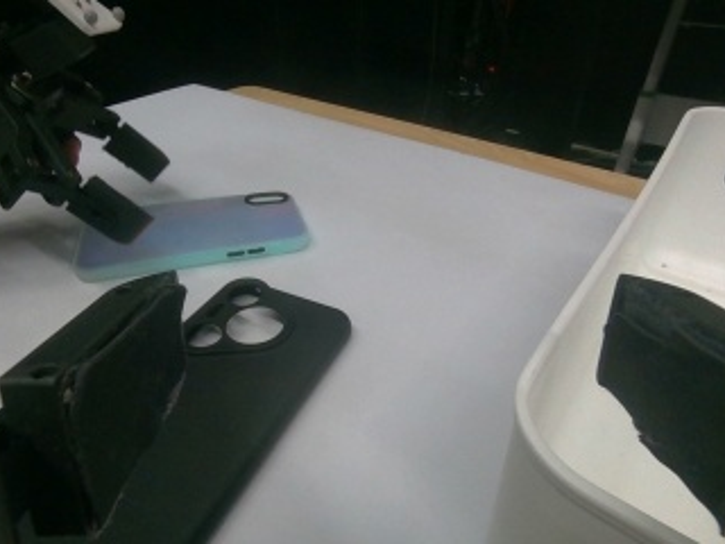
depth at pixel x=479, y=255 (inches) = 12.7
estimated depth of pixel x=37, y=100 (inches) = 10.0
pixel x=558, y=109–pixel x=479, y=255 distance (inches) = 62.4
